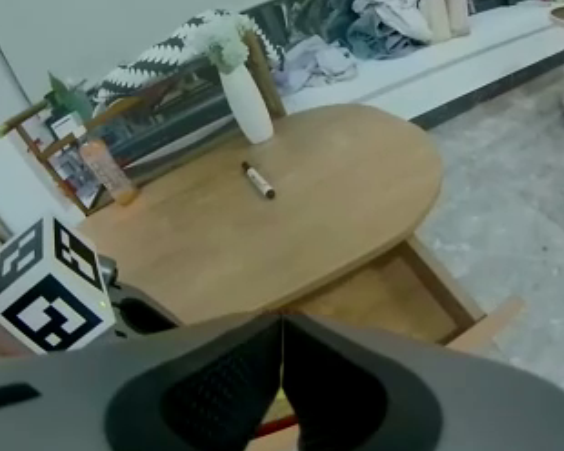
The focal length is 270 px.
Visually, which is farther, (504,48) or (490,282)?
(504,48)

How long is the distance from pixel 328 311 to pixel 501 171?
2.984 feet

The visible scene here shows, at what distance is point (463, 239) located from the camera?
74.8 cm

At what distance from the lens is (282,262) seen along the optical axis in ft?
1.13

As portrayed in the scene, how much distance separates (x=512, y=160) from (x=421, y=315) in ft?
3.03

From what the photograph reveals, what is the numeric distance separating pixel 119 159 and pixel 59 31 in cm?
64.3

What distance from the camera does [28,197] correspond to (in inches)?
37.24

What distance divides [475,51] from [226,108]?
119.4 cm

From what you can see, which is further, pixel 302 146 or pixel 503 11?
pixel 503 11

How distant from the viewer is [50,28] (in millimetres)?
724

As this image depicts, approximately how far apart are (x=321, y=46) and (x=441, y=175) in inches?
39.69

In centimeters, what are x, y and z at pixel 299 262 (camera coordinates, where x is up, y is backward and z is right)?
(-4.5, -33.4, 2.1)

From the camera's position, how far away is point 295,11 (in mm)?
1191

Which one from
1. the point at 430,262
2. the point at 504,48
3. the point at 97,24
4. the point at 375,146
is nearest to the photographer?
the point at 430,262

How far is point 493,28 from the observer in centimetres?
88.1

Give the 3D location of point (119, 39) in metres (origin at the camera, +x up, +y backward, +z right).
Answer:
(0.711, -0.831, -0.653)

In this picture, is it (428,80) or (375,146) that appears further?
(428,80)

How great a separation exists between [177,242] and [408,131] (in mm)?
444

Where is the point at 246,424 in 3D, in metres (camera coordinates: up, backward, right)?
(-0.071, -0.090, -0.012)

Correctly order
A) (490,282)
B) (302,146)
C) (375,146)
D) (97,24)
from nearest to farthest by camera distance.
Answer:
1. (375,146)
2. (302,146)
3. (490,282)
4. (97,24)

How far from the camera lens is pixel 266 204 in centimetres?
44.0

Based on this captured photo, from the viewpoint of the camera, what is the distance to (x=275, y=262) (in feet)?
1.14

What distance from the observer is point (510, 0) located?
3.242 ft
